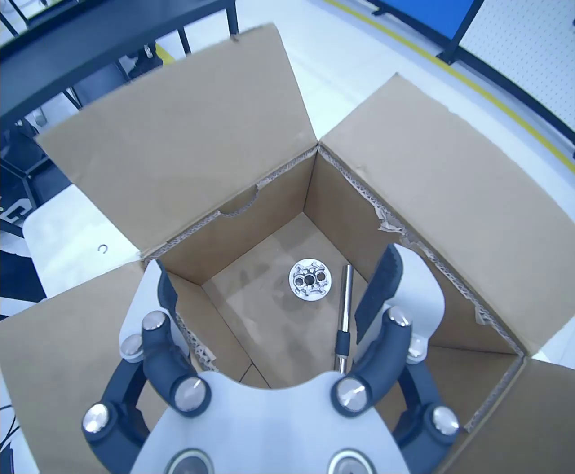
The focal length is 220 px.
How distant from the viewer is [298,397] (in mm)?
55

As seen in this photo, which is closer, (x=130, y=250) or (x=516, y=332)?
(x=516, y=332)

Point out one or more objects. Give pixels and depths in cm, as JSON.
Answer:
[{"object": "round metal disc", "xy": [310, 280], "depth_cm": 29.2}, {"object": "metal rod", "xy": [343, 305], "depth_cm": 32.8}]

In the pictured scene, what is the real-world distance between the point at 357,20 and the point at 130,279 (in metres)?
2.386

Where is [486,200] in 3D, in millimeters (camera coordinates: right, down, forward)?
(197, -36, 197)

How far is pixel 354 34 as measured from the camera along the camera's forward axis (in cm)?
153.1

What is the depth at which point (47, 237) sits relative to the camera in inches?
14.83

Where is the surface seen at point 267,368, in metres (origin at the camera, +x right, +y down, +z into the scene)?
(-0.019, 0.184, 0.306)

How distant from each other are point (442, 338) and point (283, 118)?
12.80 inches

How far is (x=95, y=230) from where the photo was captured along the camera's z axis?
0.383 metres

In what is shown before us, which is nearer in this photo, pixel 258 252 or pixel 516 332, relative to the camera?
pixel 516 332

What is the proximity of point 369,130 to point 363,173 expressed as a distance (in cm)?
5.2

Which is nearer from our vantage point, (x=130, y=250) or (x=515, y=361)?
(x=515, y=361)

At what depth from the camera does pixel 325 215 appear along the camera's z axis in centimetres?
32.4

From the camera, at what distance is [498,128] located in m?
1.260

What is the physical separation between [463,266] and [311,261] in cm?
16.6

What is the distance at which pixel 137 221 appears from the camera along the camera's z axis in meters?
0.189

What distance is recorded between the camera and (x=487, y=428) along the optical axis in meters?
0.155
